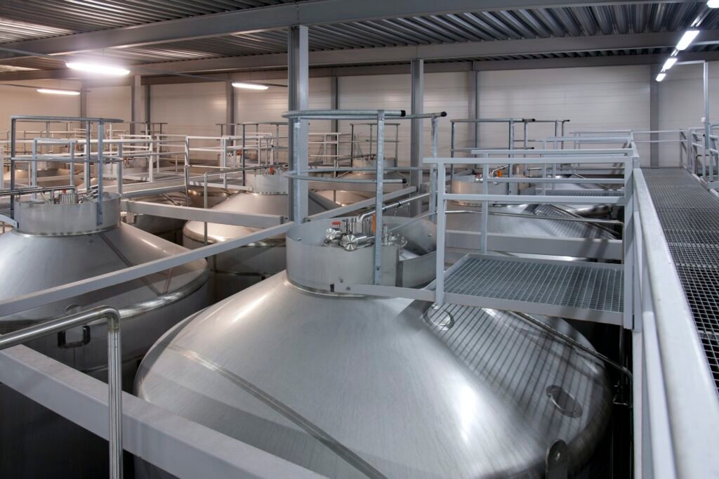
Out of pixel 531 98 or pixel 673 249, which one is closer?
pixel 673 249

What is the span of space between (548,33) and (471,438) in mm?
8125

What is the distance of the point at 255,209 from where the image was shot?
6809 mm

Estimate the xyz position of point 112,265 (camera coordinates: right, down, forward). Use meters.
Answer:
(-1.74, 0.19, 4.24)

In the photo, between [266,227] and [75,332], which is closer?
[75,332]

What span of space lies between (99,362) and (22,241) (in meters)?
1.20

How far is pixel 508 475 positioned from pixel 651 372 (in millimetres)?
1609

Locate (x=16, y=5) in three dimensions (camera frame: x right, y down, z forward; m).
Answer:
(-3.94, -2.69, 6.91)

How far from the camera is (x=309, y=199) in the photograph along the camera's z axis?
7.17 m

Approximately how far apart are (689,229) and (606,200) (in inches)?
67.7

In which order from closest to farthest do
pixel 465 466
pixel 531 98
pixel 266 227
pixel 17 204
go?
pixel 465 466 < pixel 17 204 < pixel 266 227 < pixel 531 98

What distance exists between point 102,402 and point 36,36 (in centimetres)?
879

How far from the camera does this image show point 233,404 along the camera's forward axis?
250 cm

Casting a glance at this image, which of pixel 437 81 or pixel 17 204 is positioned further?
pixel 437 81

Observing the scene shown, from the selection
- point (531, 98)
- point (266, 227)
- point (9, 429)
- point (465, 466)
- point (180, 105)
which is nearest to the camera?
point (465, 466)

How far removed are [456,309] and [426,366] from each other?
0.62 m

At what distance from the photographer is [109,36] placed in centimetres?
802

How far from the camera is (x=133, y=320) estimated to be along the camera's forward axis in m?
3.96

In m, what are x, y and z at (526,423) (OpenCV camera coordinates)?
(0.68, 0.74, 2.43)

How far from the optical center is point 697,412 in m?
0.53

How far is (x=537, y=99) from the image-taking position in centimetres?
1336

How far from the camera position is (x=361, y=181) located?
2957 mm

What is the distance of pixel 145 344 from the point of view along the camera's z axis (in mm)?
4016
